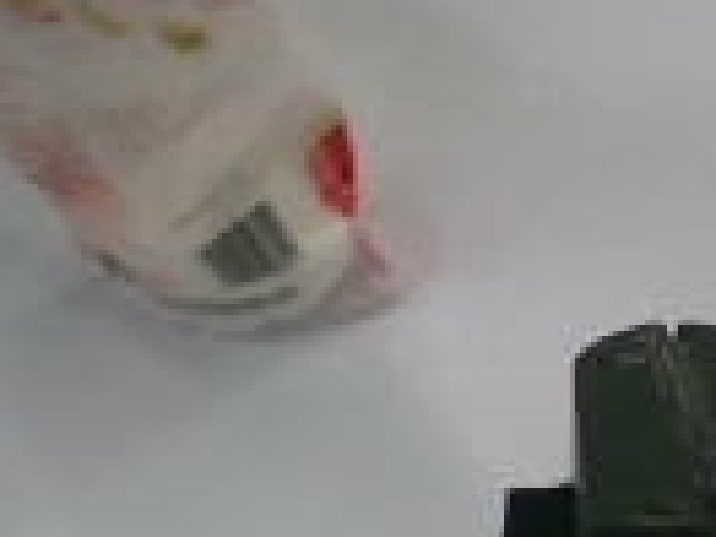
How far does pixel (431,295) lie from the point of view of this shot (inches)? 14.4 inches
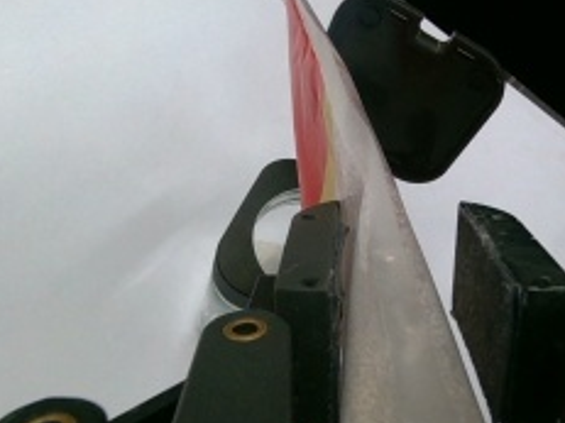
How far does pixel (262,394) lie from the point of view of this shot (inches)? 2.4 inches
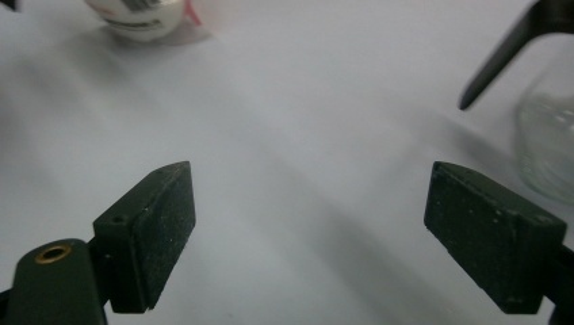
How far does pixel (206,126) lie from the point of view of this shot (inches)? 7.6 inches
